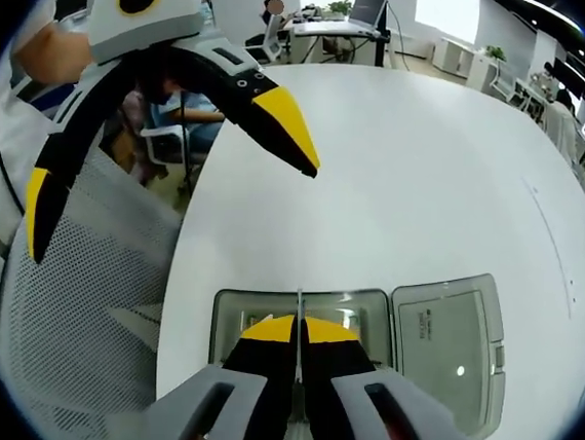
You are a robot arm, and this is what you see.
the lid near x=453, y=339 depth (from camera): 0.113m.
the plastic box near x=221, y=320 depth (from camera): 0.128m.
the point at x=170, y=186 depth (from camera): 1.276m.
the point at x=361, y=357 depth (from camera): 0.066m.
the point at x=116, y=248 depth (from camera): 0.160m.
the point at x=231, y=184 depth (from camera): 0.251m.
